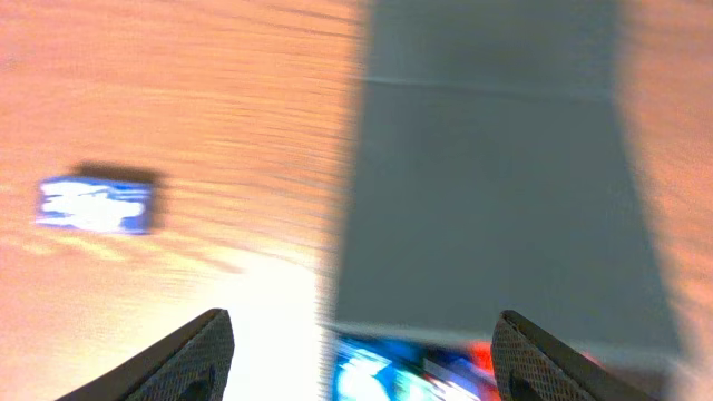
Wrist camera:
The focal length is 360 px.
Quick sanity check: is the blue Oreo packet closer than 600 millimetres to the end effector tips?
yes
